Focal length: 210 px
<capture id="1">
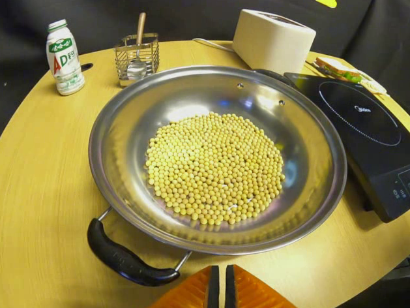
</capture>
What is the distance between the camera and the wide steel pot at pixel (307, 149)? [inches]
9.7 inches
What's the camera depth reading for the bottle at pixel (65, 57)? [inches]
11.9 inches
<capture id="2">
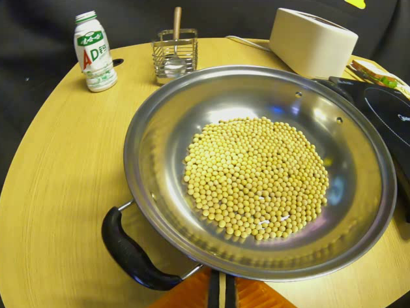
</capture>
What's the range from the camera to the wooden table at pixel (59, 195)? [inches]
8.6 inches
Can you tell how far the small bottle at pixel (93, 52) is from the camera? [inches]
11.8 inches
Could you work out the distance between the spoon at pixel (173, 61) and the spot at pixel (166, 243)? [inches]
12.9 inches
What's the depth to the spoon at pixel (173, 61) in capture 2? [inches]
13.4 inches
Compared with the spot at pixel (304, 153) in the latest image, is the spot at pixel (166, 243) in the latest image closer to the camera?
Yep
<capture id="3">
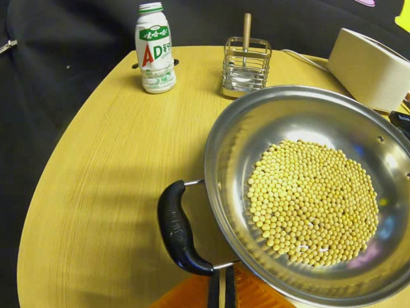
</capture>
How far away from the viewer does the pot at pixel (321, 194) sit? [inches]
8.4 inches
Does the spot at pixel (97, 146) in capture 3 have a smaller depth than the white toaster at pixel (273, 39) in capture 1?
Yep
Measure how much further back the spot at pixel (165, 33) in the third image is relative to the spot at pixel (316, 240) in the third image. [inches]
4.4 inches
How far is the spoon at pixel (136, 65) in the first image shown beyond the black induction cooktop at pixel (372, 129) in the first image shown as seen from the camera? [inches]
3.0 inches
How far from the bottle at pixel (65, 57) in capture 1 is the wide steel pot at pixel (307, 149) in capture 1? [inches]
18.4 inches
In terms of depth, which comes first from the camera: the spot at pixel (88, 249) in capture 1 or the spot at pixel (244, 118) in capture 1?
The spot at pixel (88, 249) in capture 1
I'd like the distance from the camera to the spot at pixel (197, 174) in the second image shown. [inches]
8.6 inches
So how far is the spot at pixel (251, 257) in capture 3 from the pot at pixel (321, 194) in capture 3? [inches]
5.5 inches
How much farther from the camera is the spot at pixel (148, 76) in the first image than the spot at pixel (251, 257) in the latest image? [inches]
5.4 inches
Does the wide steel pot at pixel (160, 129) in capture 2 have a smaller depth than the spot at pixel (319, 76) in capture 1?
Yep
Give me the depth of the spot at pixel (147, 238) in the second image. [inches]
7.6 inches
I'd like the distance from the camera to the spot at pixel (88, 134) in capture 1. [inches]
11.7 inches
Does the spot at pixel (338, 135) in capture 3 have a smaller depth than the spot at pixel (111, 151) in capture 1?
Nope
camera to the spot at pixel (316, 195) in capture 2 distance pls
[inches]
8.0 inches
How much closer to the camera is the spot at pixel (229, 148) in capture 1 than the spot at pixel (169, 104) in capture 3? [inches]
2.9 inches
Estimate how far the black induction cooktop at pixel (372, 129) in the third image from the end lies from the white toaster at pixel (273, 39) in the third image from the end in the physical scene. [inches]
11.1 inches
